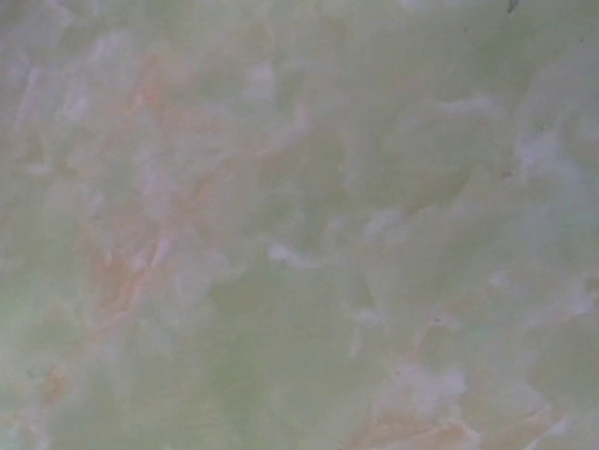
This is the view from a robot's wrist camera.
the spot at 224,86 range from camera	24.0 centimeters
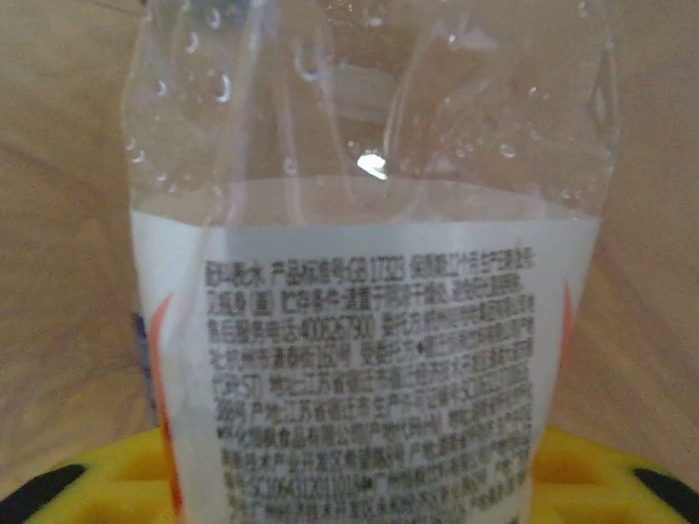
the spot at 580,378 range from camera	24.6 centimeters
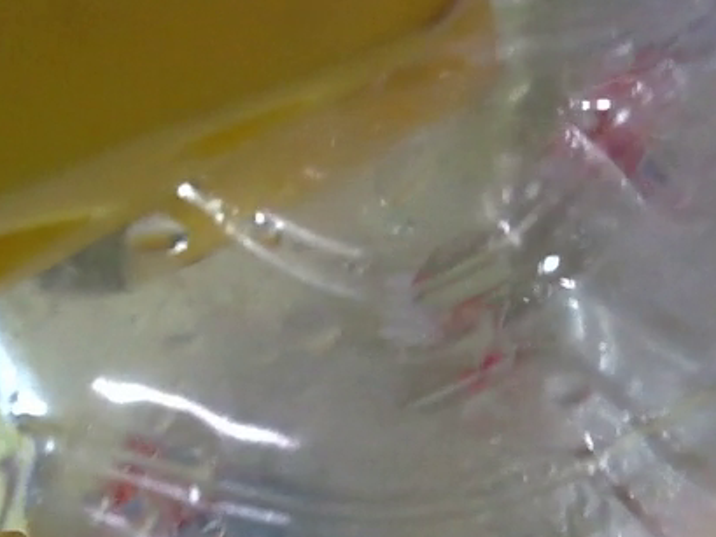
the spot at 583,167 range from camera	28.2 centimeters
